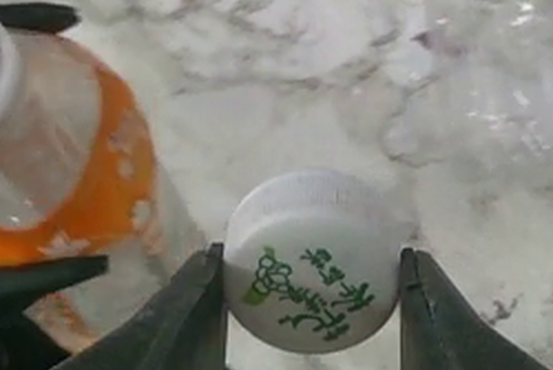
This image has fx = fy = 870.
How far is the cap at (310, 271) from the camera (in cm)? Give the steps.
Real span ≈ 3.0 cm
Endpoints: (300, 350), (324, 172)
Span in pixels = √((324 − 300)² + (350 − 172)²) = 180 px
Depth = focal length × real span / span in pixels = 870 × 3.0 / 180 = 14.5 cm
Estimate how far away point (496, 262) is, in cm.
41.9
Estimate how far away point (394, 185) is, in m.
0.443
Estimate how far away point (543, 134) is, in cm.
40.4
